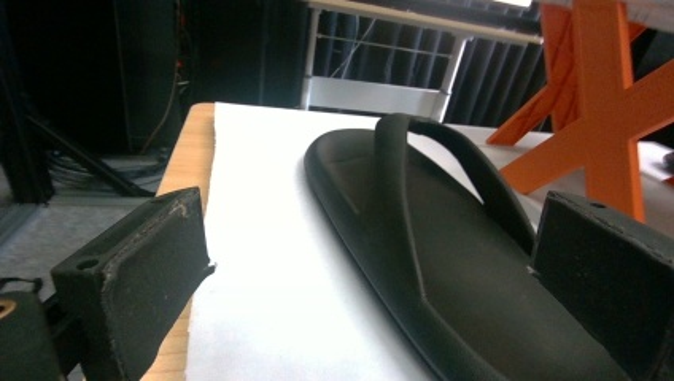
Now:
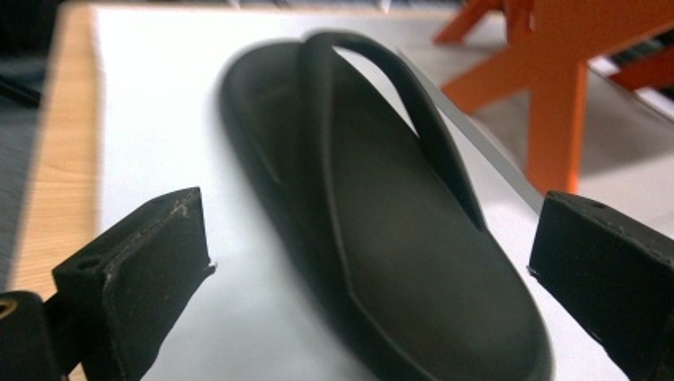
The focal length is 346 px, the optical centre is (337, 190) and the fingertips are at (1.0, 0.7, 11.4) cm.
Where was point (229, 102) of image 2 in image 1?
[314, 162]
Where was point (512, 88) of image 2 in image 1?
[566, 166]
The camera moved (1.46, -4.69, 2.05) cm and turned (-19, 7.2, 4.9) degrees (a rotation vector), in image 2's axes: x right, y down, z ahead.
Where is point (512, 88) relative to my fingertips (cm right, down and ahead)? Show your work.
In image 1: (566, 166)
Lens distortion: small
Without the rotation = (566, 166) rotated by (19, -7.2, -4.9) degrees = (517, 31)
Disparity in y = 31 - 88 = -57 px
Pixels from centre = 31 - 190 = -159 px
Depth = (focal length · move down - pixels from centre · move ahead) / disparity = (346 · (-4.69) - (-159) · 2.05) / (-57) = (-1622.74 - (-325.95)) / (-57) = -1296.79 / (-57) = 22.8 cm
Right of the camera ≈ 11.7 cm
Down from the camera ≈ -6.9 cm
From the fingertips = (right, down, depth) - fingertips = (11.7, -6.9, 22.8) - (1.0, 0.7, 11.4) = (10.7, -7.6, 11.4) cm
Would closing now pinch that exact spot? no
